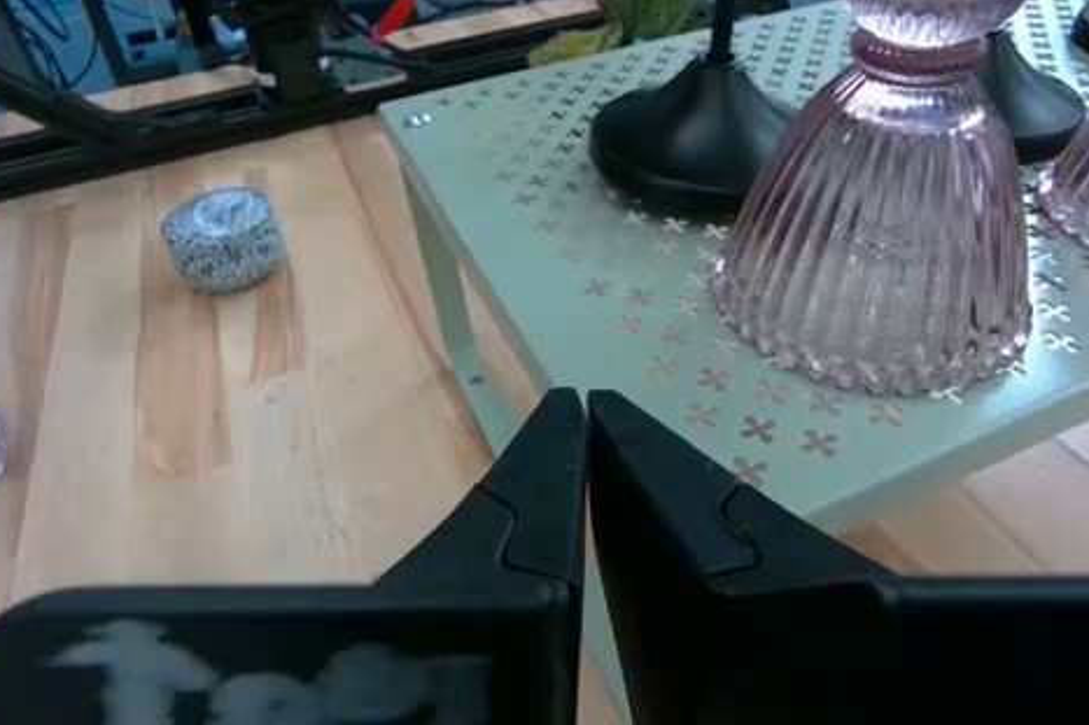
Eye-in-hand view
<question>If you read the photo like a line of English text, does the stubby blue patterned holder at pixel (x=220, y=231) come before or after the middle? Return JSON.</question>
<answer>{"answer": "before"}</answer>
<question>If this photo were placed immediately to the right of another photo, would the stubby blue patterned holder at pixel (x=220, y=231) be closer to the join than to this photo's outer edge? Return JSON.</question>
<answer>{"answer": "yes"}</answer>
